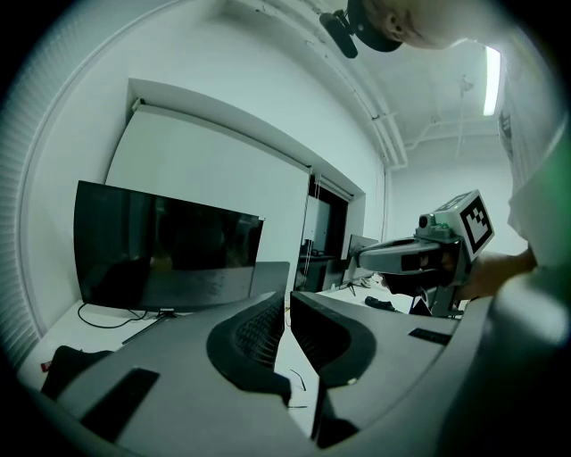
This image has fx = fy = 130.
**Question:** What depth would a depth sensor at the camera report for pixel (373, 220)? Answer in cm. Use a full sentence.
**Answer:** Measured from the camera, pixel (373, 220) is 182.6 centimetres away.

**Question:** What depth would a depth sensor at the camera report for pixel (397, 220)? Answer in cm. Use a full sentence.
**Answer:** Measured from the camera, pixel (397, 220) is 222.6 centimetres away.

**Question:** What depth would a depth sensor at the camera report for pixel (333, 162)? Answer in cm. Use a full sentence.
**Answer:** Measured from the camera, pixel (333, 162) is 111.2 centimetres away.

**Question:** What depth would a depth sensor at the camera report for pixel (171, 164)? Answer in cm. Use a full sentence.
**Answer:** Measured from the camera, pixel (171, 164) is 53.7 centimetres away.

